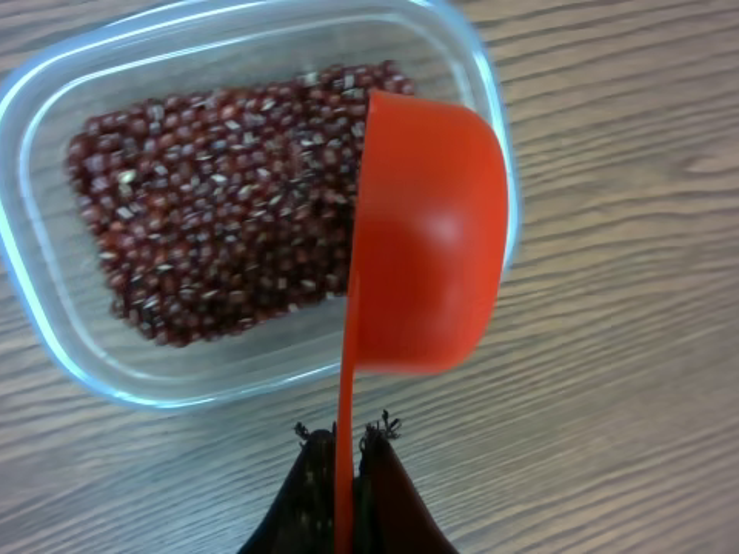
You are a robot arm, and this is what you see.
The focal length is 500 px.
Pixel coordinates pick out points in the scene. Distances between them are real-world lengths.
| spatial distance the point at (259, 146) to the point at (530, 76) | 0.139 m |
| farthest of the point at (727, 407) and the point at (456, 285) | the point at (727, 407) |
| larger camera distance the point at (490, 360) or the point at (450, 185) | the point at (490, 360) |
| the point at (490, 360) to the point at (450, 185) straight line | 0.172 m |
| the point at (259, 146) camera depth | 0.192 m |
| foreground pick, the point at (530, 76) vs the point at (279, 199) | the point at (279, 199) |
